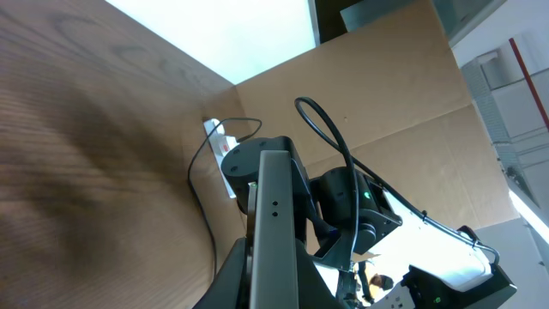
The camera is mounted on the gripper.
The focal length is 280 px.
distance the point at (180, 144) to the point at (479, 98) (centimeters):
352
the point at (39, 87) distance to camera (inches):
12
